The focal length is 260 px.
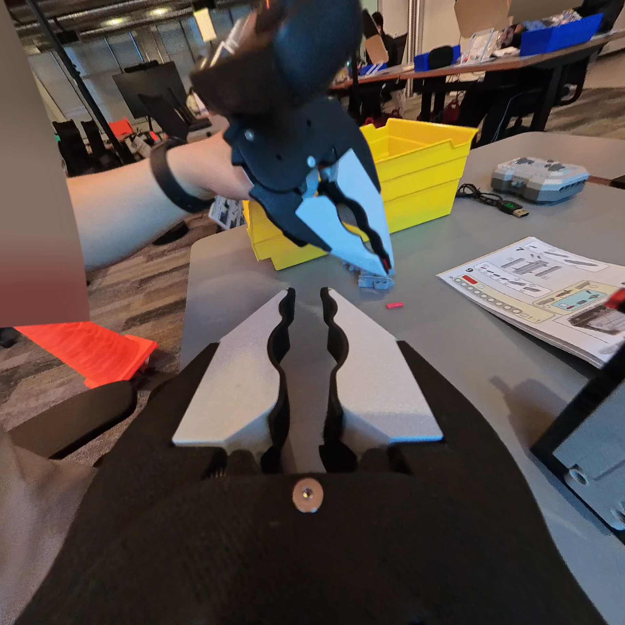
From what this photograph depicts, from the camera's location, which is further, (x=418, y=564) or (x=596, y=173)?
(x=596, y=173)

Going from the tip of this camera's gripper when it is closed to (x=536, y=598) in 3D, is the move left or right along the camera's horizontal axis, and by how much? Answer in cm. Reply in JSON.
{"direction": "right", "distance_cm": 3.5}

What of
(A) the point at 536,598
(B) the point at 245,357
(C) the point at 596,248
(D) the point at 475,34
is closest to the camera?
(A) the point at 536,598

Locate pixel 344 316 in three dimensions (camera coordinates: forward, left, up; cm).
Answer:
(10.8, -1.3, -0.2)

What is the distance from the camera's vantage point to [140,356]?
120.0 centimetres

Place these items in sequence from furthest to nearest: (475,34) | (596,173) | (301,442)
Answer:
(475,34) > (596,173) > (301,442)

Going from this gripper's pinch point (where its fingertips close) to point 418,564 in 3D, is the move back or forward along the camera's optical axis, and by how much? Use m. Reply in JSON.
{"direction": "back", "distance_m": 0.111}

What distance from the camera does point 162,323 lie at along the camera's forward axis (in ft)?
5.024

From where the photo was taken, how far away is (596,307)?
0.201m

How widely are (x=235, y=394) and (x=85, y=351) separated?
1.354 meters

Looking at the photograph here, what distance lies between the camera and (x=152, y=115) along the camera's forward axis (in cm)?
148.1

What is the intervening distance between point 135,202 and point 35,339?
3.837 feet

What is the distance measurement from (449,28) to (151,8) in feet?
17.403

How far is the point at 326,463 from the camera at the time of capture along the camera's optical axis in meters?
0.174

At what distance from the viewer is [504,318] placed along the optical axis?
22.4cm

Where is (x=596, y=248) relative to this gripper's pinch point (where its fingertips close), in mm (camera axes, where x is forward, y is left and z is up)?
(116, -293, 52)

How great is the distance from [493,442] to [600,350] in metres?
0.180

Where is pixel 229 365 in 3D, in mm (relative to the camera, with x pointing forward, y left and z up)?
(85, 27, -17)

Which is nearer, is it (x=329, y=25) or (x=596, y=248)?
(x=329, y=25)

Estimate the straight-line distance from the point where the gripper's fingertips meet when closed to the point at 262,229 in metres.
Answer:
0.186

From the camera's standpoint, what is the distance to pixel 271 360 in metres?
0.087

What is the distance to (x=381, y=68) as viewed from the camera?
9.341 ft

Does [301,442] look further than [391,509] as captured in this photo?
Yes

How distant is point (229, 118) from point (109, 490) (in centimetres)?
19.0

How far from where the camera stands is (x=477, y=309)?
244 millimetres

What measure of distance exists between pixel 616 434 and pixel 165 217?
0.349 metres

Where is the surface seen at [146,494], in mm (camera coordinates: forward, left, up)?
(54, 34, -37)
